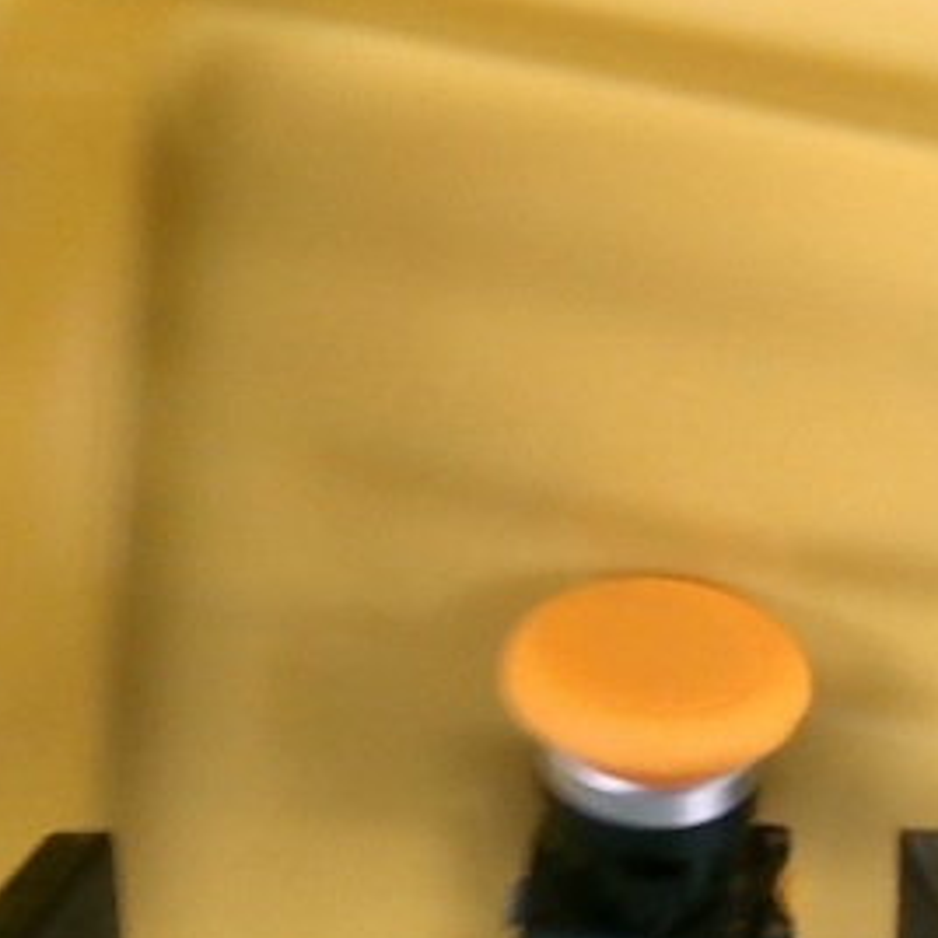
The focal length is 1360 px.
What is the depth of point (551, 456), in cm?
18.7
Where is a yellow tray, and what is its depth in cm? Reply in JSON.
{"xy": [376, 232], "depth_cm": 17.9}
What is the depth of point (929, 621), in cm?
18.9
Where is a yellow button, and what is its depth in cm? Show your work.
Pixel: (666, 680)
Opposite edges: (502, 682), (810, 682)
Size in the image = 810 − 502 = 308 px
True size ≈ 3.8 cm
Distance = focal length × true size / size in the image = 1360 × 3.8 / 308 = 16.8 cm
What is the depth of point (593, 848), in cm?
17.2
